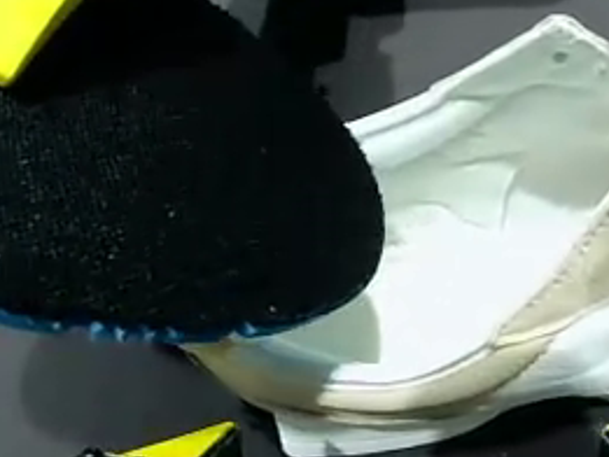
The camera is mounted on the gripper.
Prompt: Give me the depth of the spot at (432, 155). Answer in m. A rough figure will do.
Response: About 0.14 meters.

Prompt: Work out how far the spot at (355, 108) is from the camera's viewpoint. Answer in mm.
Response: About 269 millimeters.

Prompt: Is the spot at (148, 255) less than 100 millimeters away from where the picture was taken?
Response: Yes.

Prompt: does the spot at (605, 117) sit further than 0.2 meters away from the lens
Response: No.

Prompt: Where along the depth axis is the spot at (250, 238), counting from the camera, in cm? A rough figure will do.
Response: About 8 centimeters.

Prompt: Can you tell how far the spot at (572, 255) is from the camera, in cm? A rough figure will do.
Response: About 9 centimeters.

